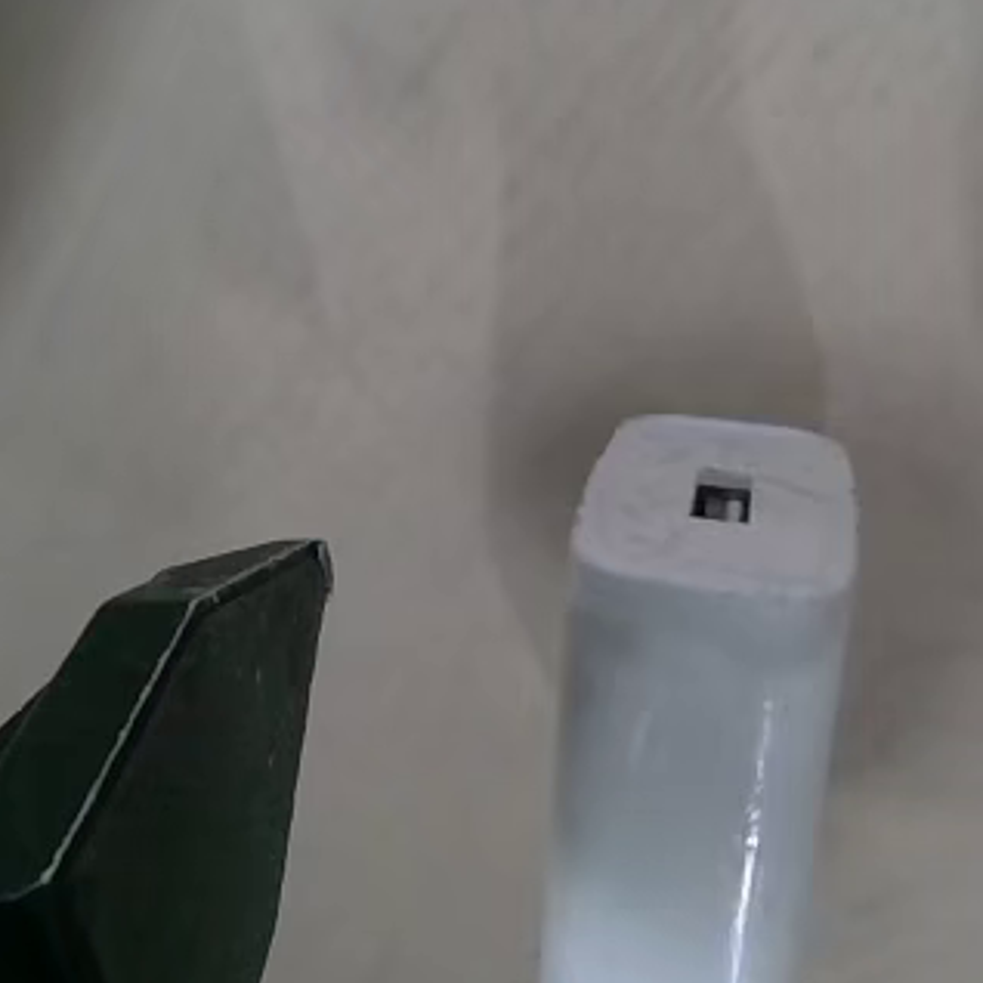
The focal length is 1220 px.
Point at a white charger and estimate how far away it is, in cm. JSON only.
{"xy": [697, 734], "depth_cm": 9.0}
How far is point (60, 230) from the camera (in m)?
0.124
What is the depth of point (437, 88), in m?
0.114
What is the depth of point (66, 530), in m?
0.136
